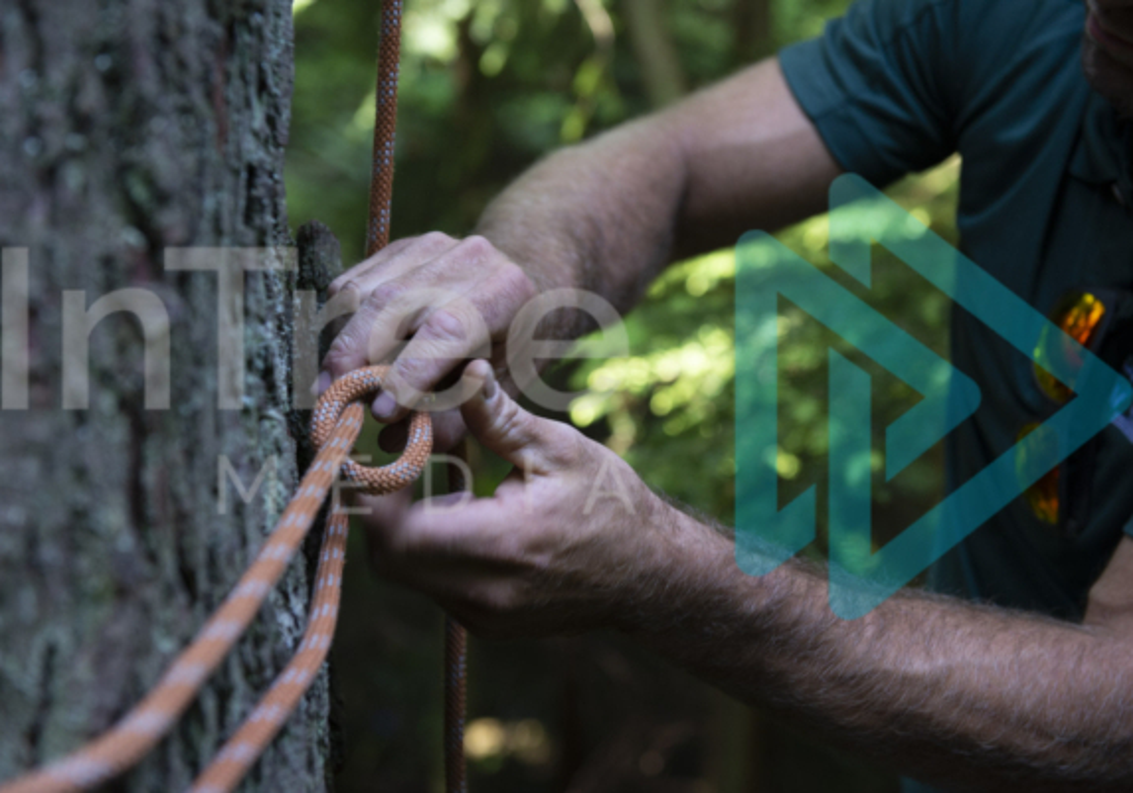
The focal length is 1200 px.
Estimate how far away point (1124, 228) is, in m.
0.822
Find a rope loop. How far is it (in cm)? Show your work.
Location: (366, 473)
Edges: (333, 384), (410, 483)
Span in pixels = √((410 − 333)² + (483 − 384)²) = 125 px
Physical span ≈ 6.0 cm
Distance from the camera = focal length × physical span / span in pixels = 1200 × 6.0 / 125 = 57.6 cm
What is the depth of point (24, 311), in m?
0.434
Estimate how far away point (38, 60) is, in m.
0.430
